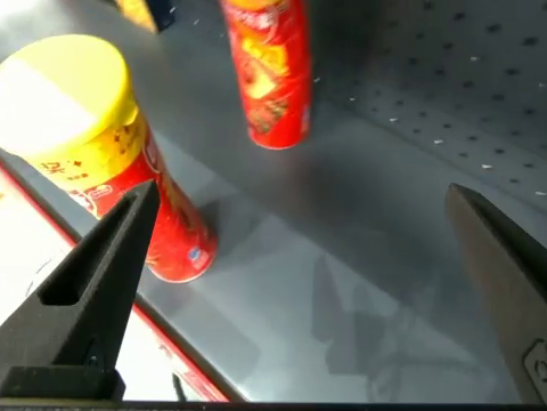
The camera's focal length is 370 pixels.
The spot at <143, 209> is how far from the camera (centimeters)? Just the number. 10.5
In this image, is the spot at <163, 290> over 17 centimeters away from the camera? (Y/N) Y.
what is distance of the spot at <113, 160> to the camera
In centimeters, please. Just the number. 18.0
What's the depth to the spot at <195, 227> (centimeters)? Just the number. 30.8
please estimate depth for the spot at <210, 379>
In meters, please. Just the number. 0.305
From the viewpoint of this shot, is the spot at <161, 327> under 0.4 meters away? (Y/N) Y.
